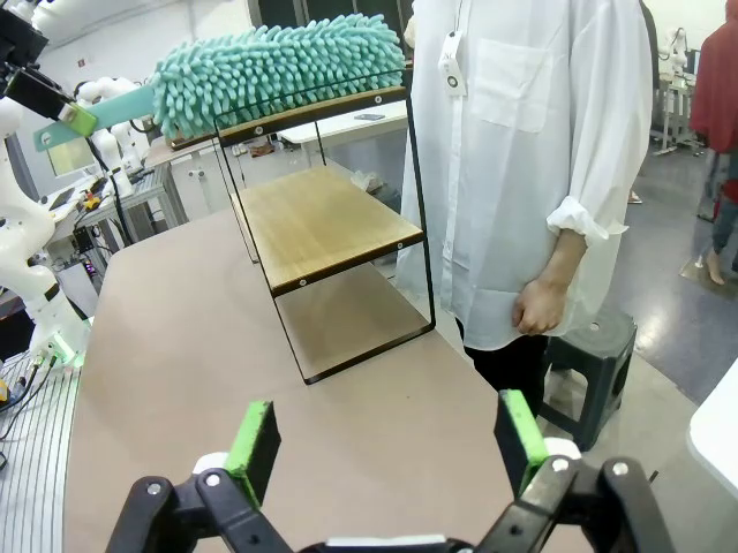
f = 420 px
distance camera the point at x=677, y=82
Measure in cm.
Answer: About 301.7 centimeters.
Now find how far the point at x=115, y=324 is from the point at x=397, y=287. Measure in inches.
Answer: They're about 23.1 inches apart.
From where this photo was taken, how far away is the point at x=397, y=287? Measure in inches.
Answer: I'd estimate 29.3 inches.
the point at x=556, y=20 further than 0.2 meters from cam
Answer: Yep.
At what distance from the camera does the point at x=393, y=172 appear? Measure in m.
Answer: The depth is 3.741 meters.
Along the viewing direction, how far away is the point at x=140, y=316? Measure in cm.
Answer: The camera is 77.0 centimeters from the point at x=140, y=316.
